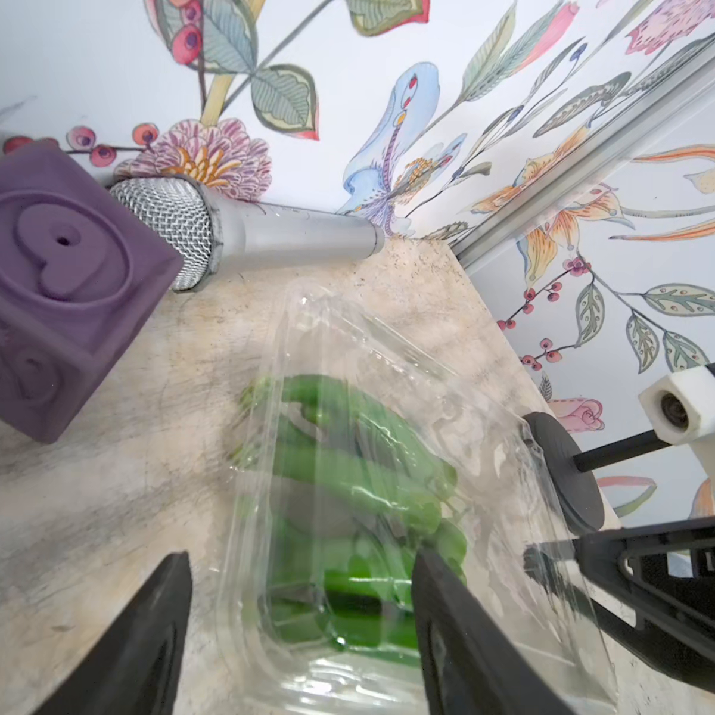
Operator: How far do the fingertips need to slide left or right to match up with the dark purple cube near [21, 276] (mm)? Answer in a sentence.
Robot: The sideways correction needed to align the end effector with the dark purple cube near [21, 276] is 73 mm left.
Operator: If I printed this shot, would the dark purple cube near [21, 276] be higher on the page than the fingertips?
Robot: Yes.
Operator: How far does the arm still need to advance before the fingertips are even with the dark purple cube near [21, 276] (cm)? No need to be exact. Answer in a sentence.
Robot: The forward offset of the dark purple cube near [21, 276] from the gripper's fingertips along the gripper's pointing direction is 4 cm.
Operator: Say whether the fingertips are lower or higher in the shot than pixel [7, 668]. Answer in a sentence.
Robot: The fingertips are higher in the shot.
